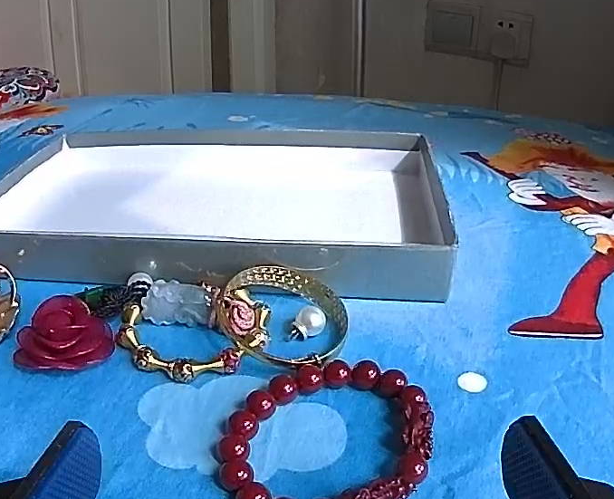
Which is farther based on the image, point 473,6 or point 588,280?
point 473,6

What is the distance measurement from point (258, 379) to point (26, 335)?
10.7cm

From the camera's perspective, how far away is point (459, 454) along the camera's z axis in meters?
0.19

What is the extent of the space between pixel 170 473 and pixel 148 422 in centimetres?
2.8

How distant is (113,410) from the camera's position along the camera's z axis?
210 mm

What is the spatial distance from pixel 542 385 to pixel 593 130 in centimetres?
46.6

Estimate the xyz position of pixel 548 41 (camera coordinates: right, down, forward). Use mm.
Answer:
(385, -338, 795)

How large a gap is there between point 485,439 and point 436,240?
138 mm

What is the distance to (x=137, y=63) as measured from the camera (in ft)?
3.37

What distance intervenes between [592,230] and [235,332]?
255 millimetres

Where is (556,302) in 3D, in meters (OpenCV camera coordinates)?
(0.133, 0.027, 0.276)

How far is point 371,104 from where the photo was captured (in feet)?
1.96

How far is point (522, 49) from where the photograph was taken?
0.82 metres

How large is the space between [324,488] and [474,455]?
2.26 inches

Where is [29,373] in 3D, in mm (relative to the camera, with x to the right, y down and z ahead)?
(-126, 55, 227)

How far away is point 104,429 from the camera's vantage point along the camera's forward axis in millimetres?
201

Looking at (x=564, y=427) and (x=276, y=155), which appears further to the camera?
(x=276, y=155)

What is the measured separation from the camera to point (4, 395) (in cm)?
21.4

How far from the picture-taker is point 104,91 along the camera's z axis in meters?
1.08

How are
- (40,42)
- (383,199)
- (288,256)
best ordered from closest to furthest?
(288,256) < (383,199) < (40,42)

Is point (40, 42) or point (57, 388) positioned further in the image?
point (40, 42)

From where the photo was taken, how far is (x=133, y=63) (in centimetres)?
102.6

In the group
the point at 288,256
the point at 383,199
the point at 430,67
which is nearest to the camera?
the point at 288,256
